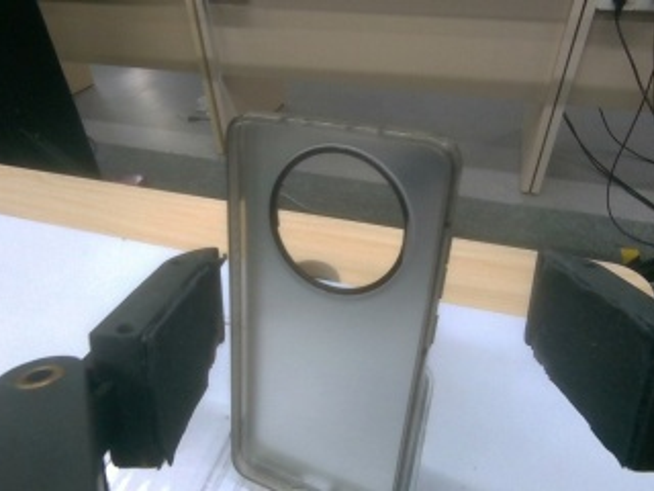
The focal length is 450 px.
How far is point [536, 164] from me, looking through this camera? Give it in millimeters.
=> 1487 millimeters
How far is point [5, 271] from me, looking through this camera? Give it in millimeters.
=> 341 millimeters
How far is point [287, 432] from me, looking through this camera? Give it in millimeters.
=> 198 millimeters
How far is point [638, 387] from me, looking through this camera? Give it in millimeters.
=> 66 millimeters
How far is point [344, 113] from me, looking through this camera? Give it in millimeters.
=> 2139 millimeters
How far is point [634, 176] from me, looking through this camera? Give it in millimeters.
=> 1612 millimeters
